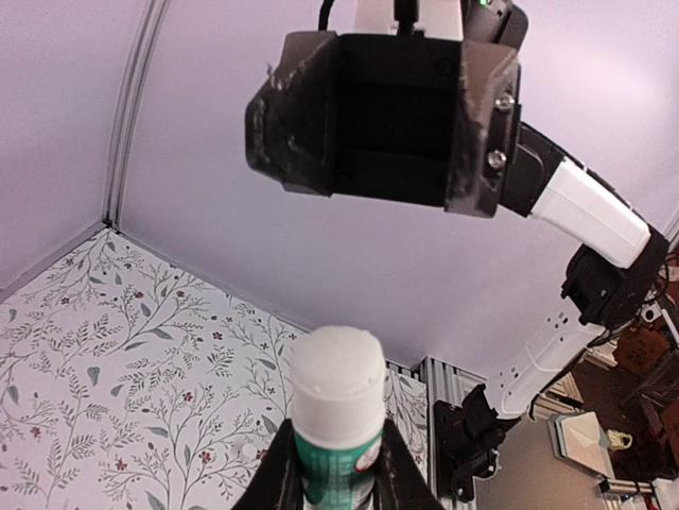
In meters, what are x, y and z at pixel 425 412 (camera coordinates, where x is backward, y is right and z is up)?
(-0.595, 0.161, -0.293)

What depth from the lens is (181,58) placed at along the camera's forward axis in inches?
20.35

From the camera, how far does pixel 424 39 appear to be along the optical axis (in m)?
0.120

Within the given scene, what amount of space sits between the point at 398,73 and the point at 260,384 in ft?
1.598

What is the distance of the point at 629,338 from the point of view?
2.939 meters

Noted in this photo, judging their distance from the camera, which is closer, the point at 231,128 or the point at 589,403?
the point at 231,128

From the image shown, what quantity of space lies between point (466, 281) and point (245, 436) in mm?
459

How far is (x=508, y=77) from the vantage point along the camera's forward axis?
0.091 m

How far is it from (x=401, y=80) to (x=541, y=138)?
14.5 cm

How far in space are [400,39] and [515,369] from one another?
45.0 centimetres

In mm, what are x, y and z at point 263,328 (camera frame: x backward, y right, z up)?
(-607, -126, -136)

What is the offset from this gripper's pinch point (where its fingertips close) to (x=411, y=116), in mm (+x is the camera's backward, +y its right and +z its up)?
(-43, 30, 105)

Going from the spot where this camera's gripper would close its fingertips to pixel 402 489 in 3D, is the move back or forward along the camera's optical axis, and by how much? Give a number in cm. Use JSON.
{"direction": "back", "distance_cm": 3.3}

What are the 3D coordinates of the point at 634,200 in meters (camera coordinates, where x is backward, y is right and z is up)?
(-0.501, 0.545, 0.091)

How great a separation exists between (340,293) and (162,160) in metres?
0.418

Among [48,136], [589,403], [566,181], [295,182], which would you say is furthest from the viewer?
[589,403]

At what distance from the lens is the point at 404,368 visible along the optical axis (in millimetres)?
702

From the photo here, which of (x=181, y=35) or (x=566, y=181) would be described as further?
(x=181, y=35)

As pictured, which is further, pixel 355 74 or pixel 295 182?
pixel 355 74

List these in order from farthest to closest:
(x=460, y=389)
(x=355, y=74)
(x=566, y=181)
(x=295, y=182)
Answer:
(x=460, y=389) → (x=566, y=181) → (x=355, y=74) → (x=295, y=182)

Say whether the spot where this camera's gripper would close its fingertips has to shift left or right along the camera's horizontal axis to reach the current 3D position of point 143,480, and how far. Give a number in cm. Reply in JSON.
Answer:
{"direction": "left", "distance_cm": 22.0}

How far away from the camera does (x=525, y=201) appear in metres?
0.235

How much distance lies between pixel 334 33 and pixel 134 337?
19.94 inches

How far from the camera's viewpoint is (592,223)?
264 millimetres

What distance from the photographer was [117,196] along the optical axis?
642 millimetres

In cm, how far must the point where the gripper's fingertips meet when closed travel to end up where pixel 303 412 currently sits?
3.8

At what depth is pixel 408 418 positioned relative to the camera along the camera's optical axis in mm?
569
